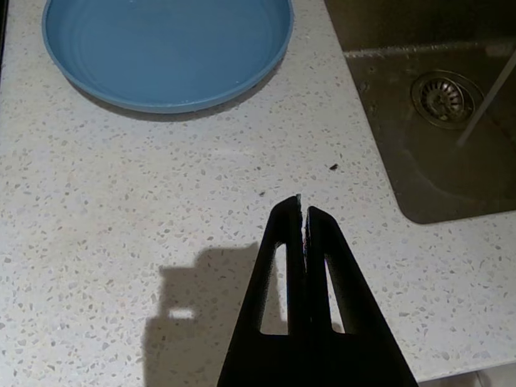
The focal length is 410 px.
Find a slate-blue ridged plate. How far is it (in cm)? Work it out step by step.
Pixel: (162, 55)
Edges: (51, 56), (282, 56)
Span in pixels = 282 - 51 = 231 px
Actual span ≈ 17.4 cm
Distance = focal length * actual span / span in pixels = 410 * 17.4 / 231 = 30.9 cm
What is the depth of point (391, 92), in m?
0.624
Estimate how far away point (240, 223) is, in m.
0.284
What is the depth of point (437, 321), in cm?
26.4
